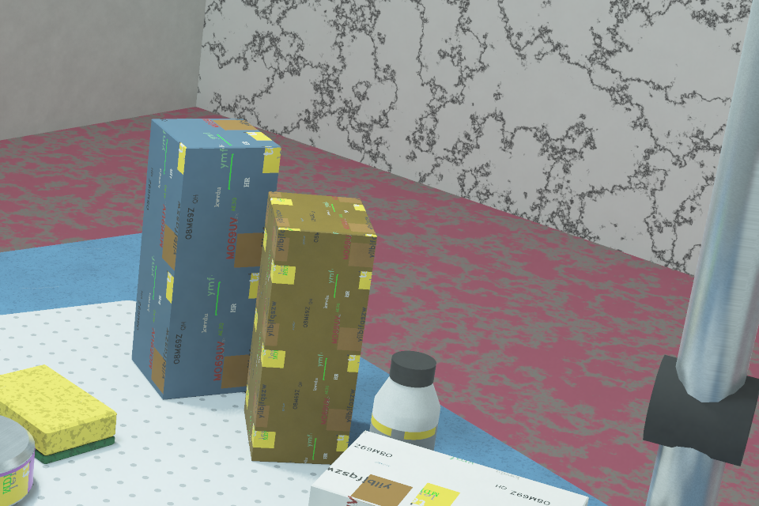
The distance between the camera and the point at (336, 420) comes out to 103.3 cm.
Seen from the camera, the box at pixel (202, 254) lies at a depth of 107.6 cm.
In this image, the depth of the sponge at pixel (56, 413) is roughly 100.7 cm.
